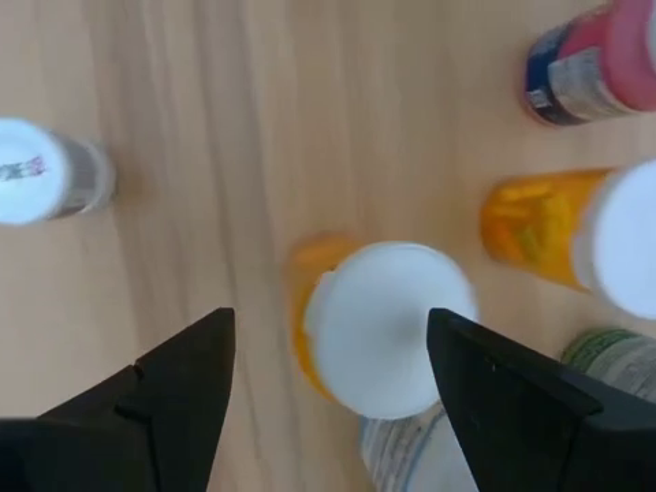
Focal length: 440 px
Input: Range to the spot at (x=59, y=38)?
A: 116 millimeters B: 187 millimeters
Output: B
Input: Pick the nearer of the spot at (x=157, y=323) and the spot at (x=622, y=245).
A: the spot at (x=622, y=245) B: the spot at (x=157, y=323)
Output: A
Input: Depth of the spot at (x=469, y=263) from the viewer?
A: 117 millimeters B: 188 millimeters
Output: B
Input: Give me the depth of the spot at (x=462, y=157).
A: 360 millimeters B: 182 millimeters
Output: B
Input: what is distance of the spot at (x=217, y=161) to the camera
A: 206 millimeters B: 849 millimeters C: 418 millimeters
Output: A
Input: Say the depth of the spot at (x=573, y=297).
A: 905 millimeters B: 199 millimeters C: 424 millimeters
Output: B
